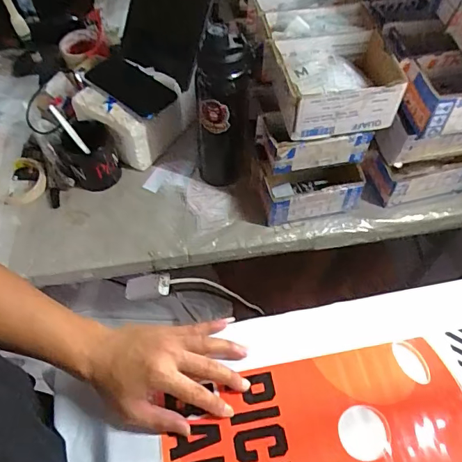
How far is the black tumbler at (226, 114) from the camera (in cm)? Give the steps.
Opposite edges: (225, 24), (217, 186)
True size ≈ 26.1 cm
Size in the image = √((225 - 217)² + (186 - 24)²) = 162 px
Focal length ≈ 440 px
Depth = focal length · true size / size in the image = 440 · 26.1 / 162 = 70.9 cm
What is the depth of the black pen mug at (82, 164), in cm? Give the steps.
Opposite edges: (91, 120), (92, 191)
True size ≈ 12.5 cm
Size in the image = √((92 - 91)² + (191 - 120)²) = 71 px
Depth = focal length · true size / size in the image = 440 · 12.5 / 71 = 77.5 cm
